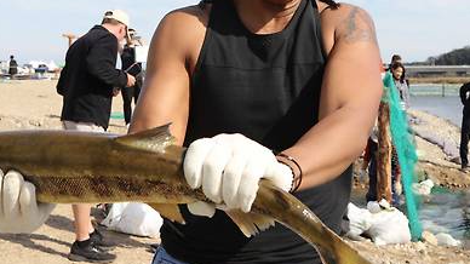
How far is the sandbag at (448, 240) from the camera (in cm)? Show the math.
Edges: (434, 237), (462, 243)
Real size ≈ 41.4 cm
Apparent size = sqrt((462 - 434)^2 + (243 - 237)^2) = 29 px
Focal length ≈ 660 px
Distance from the camera = focal length * real size / apparent size = 660 * 41.4 / 29 = 942.2 cm
